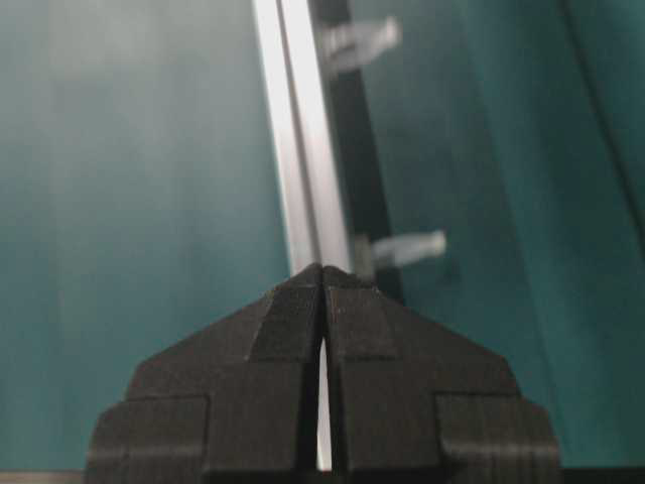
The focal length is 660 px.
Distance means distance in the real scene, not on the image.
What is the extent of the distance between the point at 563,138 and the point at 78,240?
28.1cm

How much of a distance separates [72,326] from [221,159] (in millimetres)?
129

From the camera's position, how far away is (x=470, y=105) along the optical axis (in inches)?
14.53

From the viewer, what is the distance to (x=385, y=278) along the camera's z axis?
1.180 ft

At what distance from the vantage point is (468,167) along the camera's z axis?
1.187ft

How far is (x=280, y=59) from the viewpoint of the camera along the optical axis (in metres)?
0.357

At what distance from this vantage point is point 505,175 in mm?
355

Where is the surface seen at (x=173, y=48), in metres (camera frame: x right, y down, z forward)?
(-0.091, -0.128, 0.412)

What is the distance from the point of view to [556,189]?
0.345m

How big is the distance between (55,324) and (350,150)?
0.640 ft

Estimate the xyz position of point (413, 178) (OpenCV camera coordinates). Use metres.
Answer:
(0.053, -0.041, 0.367)

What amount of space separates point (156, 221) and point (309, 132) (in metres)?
0.112

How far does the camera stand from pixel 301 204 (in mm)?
322

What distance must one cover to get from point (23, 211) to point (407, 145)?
0.232m

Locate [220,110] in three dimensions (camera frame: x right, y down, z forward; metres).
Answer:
(-0.060, -0.086, 0.397)

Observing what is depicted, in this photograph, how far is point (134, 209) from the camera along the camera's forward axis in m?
0.391

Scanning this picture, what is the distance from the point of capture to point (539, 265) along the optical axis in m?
0.347

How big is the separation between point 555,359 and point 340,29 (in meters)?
0.226
